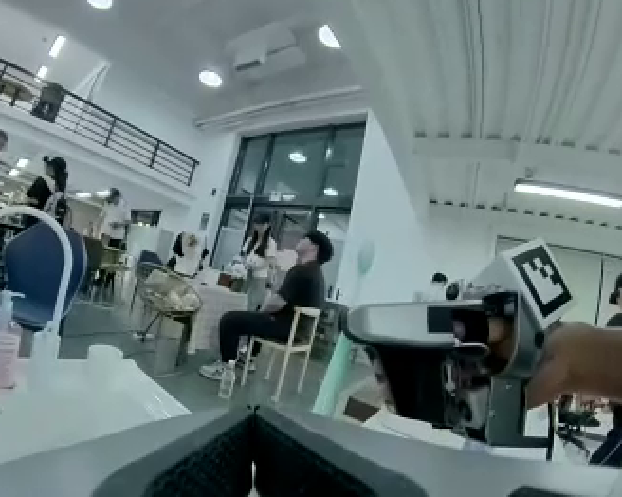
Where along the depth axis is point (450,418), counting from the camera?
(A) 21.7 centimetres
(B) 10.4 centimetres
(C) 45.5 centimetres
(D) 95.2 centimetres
A
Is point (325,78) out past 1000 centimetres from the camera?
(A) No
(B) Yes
A
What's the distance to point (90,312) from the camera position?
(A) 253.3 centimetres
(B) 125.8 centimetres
A
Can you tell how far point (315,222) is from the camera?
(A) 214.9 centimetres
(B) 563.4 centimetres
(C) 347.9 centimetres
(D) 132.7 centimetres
B
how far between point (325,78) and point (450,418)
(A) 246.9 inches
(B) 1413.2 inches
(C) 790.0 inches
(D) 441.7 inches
A
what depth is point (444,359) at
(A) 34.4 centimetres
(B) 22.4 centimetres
B
